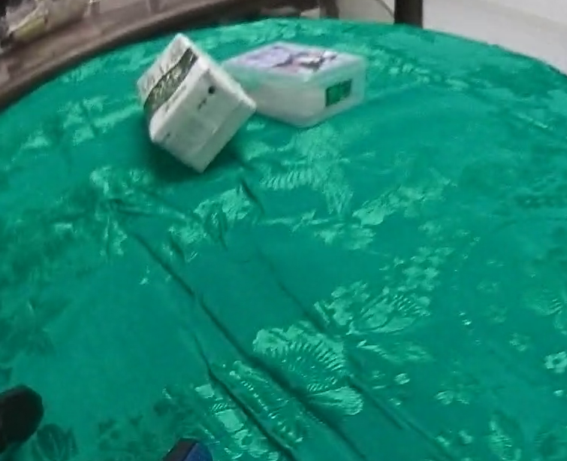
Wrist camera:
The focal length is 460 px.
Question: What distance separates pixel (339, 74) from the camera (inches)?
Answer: about 11.1 inches

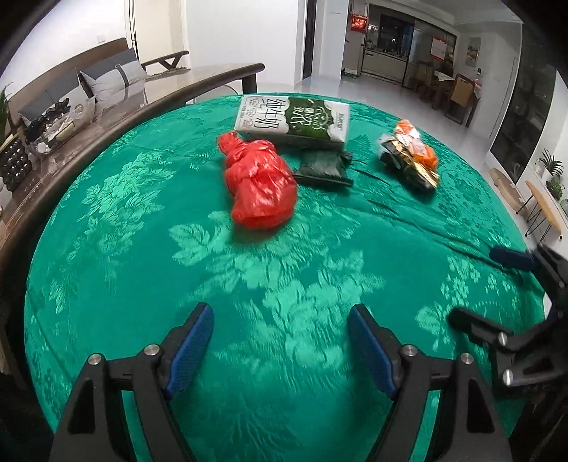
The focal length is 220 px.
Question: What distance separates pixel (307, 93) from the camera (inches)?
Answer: about 73.7 inches

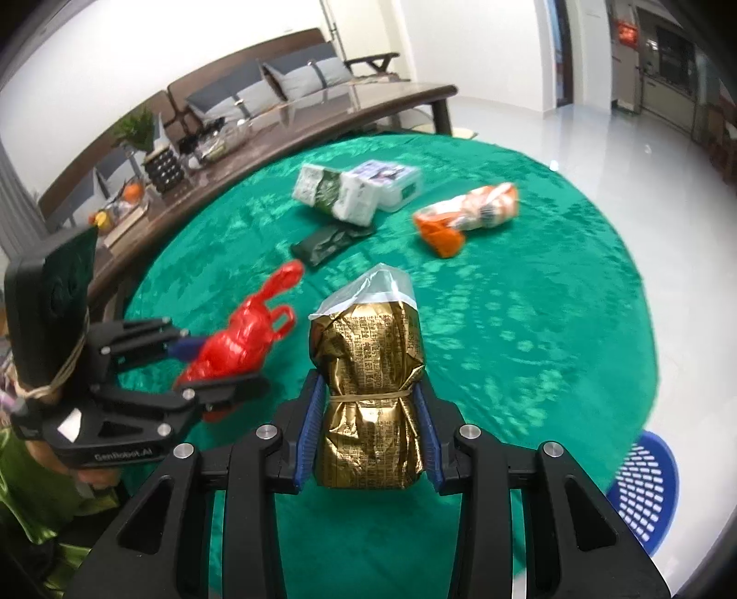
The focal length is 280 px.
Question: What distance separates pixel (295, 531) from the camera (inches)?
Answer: about 5.1 inches

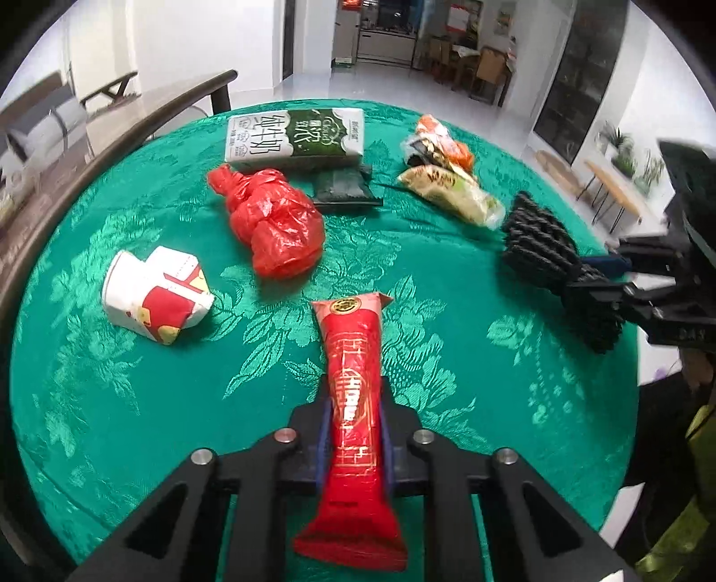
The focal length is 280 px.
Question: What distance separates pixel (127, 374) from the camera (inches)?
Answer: about 4.6 inches

